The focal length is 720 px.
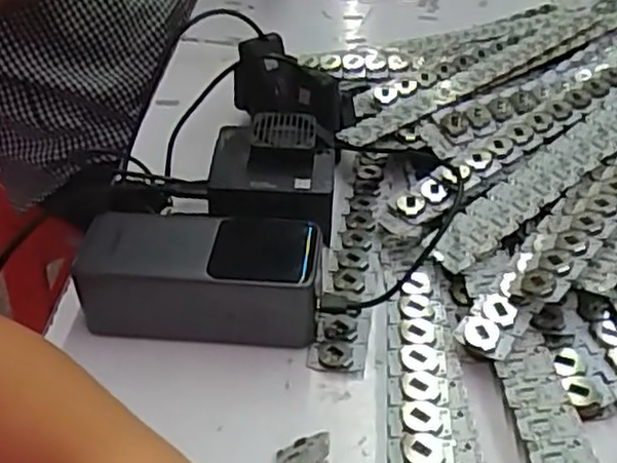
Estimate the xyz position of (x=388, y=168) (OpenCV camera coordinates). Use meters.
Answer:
(0.056, -0.044, 0.507)

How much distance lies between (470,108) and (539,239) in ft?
0.376

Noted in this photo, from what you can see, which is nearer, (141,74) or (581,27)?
(581,27)

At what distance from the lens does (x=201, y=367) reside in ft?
1.286

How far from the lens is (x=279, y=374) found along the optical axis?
38.4 centimetres

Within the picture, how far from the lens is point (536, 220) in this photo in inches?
16.87

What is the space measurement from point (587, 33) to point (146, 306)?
0.403 metres

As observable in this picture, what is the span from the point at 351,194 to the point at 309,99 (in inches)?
2.83

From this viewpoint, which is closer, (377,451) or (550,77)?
(377,451)

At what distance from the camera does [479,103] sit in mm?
489

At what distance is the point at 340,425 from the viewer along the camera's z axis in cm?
35.6

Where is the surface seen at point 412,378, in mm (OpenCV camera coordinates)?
(52, 74, 363)

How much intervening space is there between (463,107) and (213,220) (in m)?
0.194

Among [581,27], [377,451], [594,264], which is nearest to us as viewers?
[377,451]

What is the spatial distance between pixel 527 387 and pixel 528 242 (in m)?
0.096

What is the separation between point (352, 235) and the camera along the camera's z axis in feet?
1.490

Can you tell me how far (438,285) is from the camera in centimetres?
41.9

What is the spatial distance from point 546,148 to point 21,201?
2.246 feet

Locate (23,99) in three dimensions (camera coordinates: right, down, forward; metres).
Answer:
(-0.320, -0.148, 0.806)

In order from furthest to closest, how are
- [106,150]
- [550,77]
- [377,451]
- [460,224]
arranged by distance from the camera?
[106,150]
[550,77]
[460,224]
[377,451]

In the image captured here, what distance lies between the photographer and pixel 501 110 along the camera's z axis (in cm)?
48.4

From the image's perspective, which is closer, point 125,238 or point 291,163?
point 125,238

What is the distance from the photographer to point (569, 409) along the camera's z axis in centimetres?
34.7
